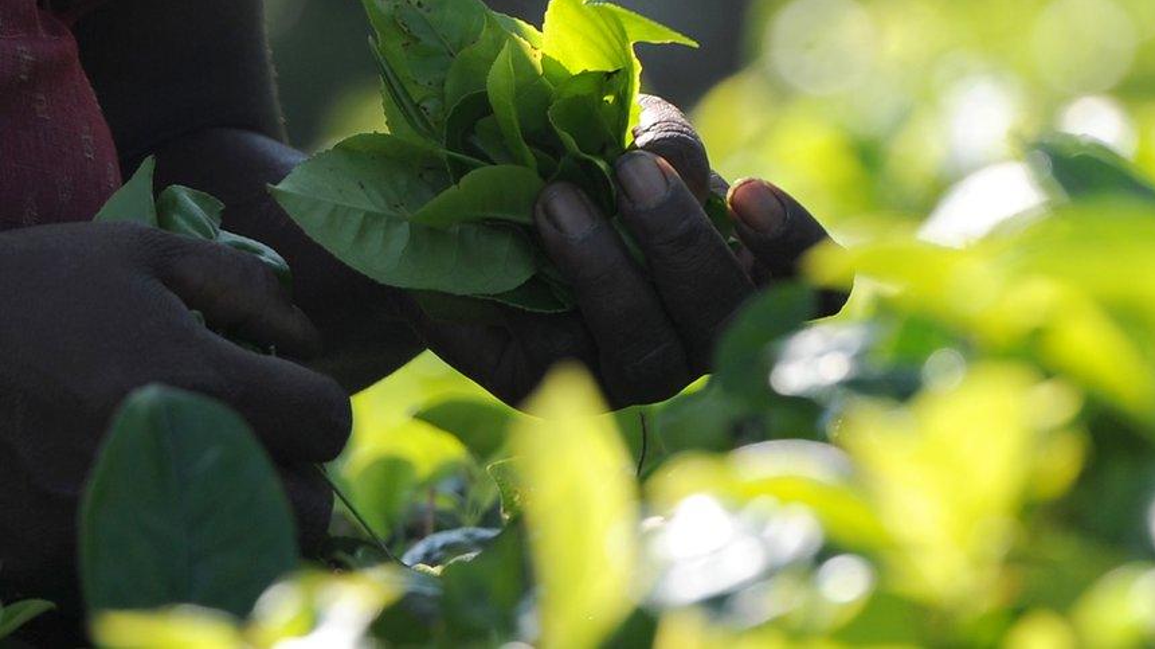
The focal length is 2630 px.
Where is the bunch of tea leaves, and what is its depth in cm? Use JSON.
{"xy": [477, 141], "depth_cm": 82.1}
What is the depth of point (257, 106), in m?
1.06
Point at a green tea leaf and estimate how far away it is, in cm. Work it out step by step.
Position in the image: (383, 229)
Endpoints: (292, 172), (525, 280)
Span in pixels = √((525 − 292)² + (280 − 172)²) = 257 px
Real span ≈ 7.9 cm
Distance from the camera = focal length × real span / span in pixels = 2630 × 7.9 / 257 = 80.8 cm
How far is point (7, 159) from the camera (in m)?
0.82
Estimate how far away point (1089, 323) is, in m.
0.56
